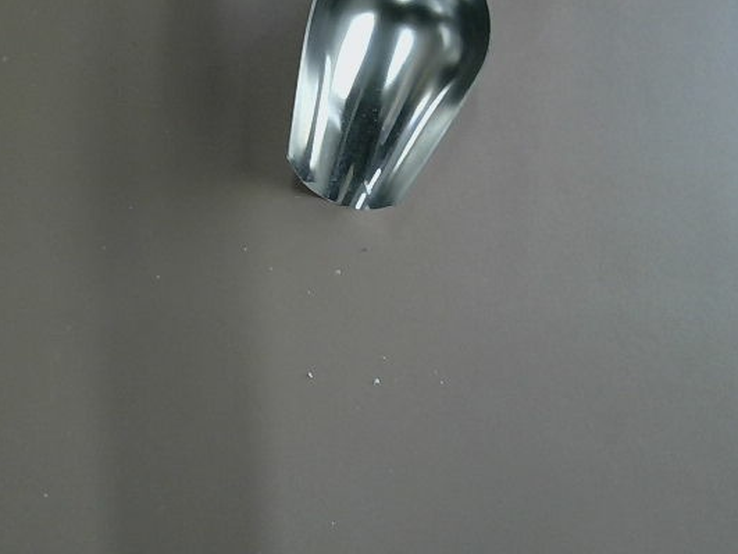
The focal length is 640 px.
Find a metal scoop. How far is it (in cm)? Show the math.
Location: (398, 31)
Edge pixels: (307, 25), (483, 62)
Size in the image = sqrt((483 - 307)**2 + (62 - 25)**2) = 180 px
Actual size ~ 9.5 cm
Distance = focal length * actual size / size in the image = 640 * 9.5 / 180 = 33.8 cm
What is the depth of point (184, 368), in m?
0.380
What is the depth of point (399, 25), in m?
0.352
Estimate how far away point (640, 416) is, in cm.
37.7
